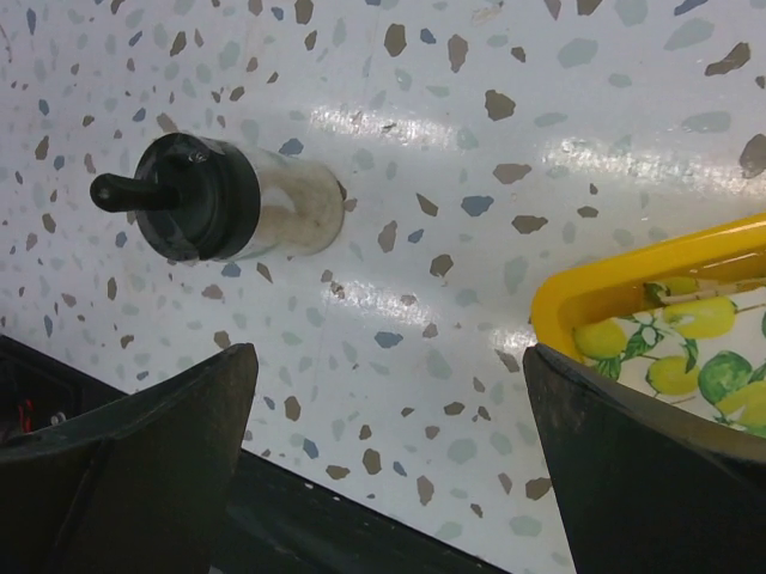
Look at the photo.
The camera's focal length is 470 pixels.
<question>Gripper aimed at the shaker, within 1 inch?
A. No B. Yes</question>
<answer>A</answer>
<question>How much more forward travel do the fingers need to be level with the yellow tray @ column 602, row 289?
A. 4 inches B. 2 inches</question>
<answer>B</answer>
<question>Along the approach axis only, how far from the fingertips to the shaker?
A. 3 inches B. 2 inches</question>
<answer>A</answer>
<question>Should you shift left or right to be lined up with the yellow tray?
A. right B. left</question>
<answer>A</answer>
